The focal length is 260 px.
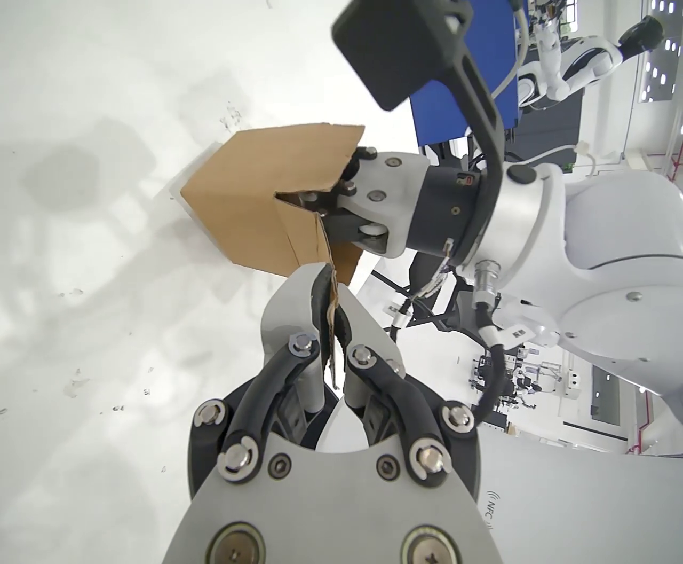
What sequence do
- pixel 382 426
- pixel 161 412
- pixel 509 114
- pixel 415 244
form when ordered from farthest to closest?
pixel 509 114
pixel 161 412
pixel 415 244
pixel 382 426

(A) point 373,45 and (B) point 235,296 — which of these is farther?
(B) point 235,296

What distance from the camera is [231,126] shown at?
8.98 inches

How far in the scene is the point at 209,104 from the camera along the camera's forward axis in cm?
21.0

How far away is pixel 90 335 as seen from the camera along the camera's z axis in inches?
6.56

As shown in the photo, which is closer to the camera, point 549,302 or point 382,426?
point 382,426

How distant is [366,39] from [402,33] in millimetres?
12

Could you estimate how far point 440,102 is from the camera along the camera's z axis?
1.145 metres

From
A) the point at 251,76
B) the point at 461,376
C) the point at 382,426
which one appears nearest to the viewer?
the point at 382,426

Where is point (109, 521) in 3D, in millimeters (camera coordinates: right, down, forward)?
(-179, 186, 181)

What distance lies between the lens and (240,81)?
0.229 metres

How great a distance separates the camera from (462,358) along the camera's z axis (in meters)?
4.646

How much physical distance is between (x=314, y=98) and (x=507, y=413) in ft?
21.723

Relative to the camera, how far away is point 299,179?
15.1cm

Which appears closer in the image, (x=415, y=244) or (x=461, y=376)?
(x=415, y=244)

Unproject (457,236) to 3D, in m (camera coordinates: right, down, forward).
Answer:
(0.075, -0.032, 0.152)

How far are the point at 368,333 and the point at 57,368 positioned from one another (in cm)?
20.4

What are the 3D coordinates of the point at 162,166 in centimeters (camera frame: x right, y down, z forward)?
(-13.1, -9.4, 19.0)

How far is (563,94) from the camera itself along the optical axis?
4.715 feet

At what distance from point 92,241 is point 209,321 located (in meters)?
0.107

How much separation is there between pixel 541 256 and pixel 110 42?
0.300 m

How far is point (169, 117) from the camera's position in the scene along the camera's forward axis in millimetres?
189

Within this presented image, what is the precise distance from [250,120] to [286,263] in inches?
6.21
